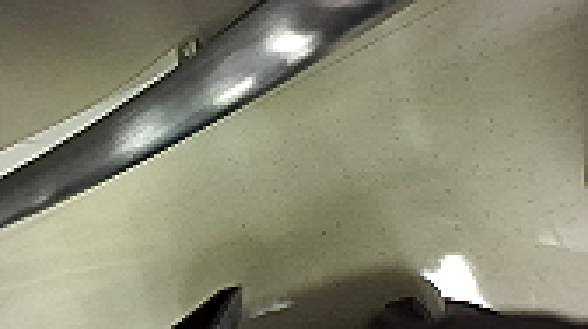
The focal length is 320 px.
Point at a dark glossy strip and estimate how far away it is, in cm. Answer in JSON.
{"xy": [201, 96], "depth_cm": 30.4}
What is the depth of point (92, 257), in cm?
105.1
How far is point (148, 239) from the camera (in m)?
0.947
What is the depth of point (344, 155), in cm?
72.4
